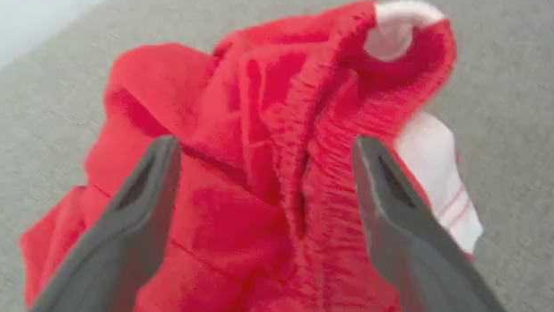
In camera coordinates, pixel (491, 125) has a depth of 0.24 metres.
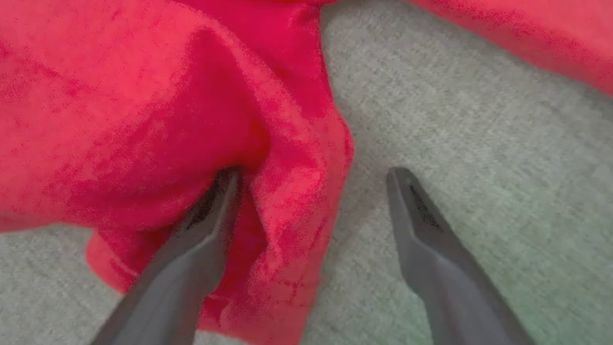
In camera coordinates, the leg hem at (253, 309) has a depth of 0.09 metres.
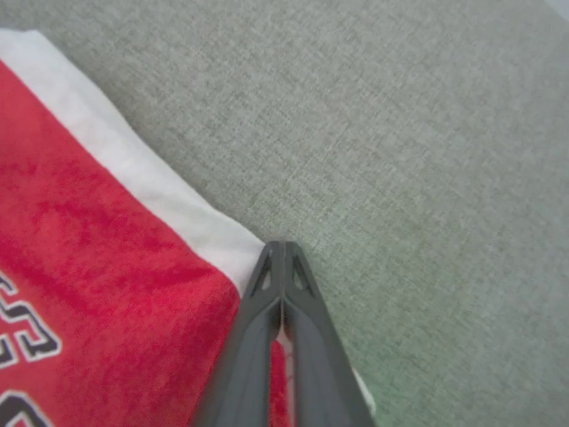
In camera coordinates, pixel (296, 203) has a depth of 0.11 metres.
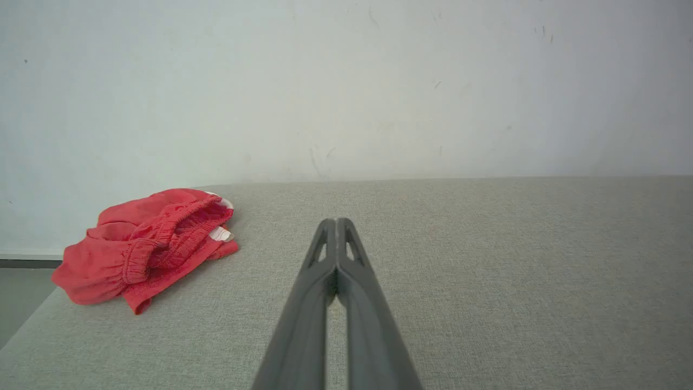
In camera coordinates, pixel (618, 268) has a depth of 0.26 metres.
